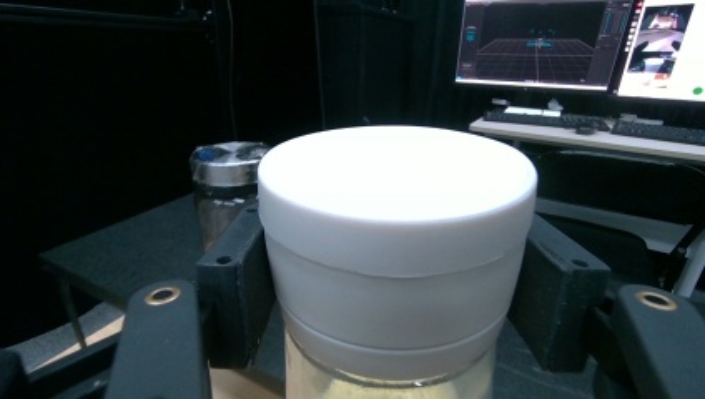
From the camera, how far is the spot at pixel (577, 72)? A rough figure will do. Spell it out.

One hundred sixty-three centimetres

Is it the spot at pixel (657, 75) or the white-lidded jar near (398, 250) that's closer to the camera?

The white-lidded jar near (398, 250)

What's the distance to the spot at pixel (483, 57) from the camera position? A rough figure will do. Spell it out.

One hundred seventy-nine centimetres

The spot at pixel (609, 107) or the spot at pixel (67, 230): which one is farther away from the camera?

The spot at pixel (609, 107)

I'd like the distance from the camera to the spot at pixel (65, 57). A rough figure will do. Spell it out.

One hundred one centimetres

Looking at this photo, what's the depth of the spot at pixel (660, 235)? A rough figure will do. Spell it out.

One hundred eighteen centimetres

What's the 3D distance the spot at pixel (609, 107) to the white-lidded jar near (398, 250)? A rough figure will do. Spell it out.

Two hundred four centimetres

